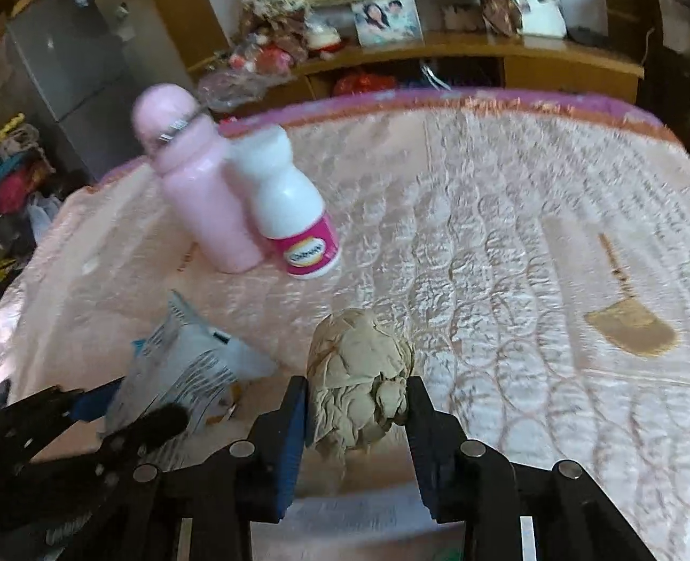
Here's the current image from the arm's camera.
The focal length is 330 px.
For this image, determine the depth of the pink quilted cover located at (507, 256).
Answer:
about 208 millimetres
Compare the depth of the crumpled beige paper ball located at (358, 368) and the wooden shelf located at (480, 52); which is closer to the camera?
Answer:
the crumpled beige paper ball
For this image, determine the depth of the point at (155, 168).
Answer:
about 195 millimetres
